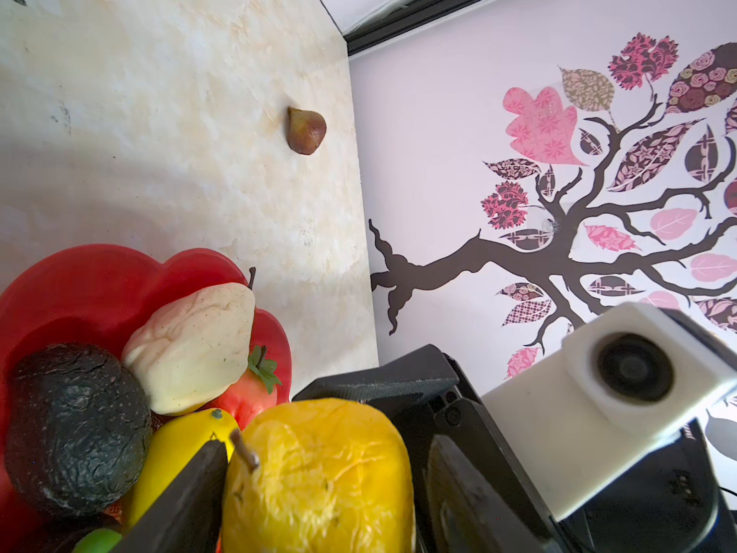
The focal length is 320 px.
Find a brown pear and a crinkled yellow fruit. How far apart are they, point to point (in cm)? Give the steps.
Brown pear: at (307, 123), depth ≈ 40.5 cm
Crinkled yellow fruit: at (320, 513), depth ≈ 7.3 cm
Offset across the image ≈ 23.1 cm
Depth offset = 40.5 - 7.3 = 33.2 cm
Total distance = sqrt(offset across the image^2 + depth offset^2) = sqrt(23.1^2 + 33.2^2) = 40.4 cm
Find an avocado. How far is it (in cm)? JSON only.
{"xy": [80, 431], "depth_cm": 14.2}
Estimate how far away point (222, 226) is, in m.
0.307
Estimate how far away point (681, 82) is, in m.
0.509
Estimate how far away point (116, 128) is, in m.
0.221
